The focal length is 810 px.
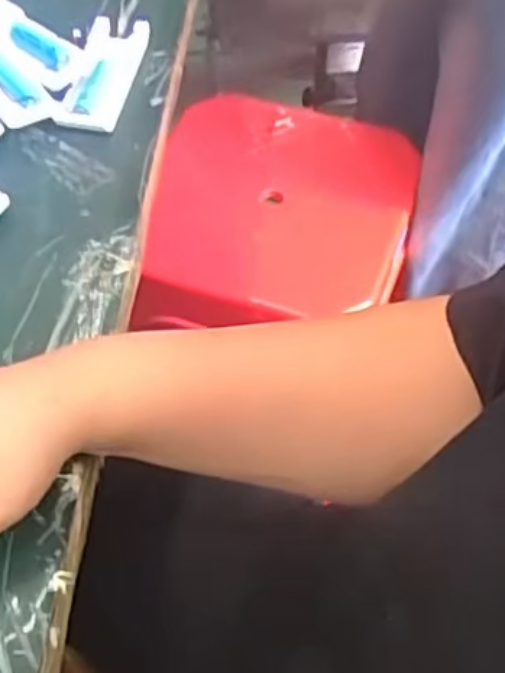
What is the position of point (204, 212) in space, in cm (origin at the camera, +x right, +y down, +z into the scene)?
(-5.5, -12.5, 89.6)

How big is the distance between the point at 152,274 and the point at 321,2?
654 millimetres

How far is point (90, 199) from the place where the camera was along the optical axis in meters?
0.526

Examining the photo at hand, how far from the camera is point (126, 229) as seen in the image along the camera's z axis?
0.516 m

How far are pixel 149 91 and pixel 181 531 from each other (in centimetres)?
30.4

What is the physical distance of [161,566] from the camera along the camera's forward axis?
544 millimetres

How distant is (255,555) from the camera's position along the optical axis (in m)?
0.540

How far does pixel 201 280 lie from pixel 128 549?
1.239 ft

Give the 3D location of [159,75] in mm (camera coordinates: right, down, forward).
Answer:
(-68, -176, 603)

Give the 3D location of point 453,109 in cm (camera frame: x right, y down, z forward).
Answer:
(19.4, -21.6, 89.5)

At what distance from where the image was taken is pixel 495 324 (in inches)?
16.57

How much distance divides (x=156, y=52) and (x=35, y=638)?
428 mm

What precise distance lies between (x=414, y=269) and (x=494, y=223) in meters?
0.094

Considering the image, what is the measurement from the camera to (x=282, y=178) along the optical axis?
95.7 cm

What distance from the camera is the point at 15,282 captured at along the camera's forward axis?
490mm

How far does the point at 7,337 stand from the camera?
467mm

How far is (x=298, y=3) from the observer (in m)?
1.329
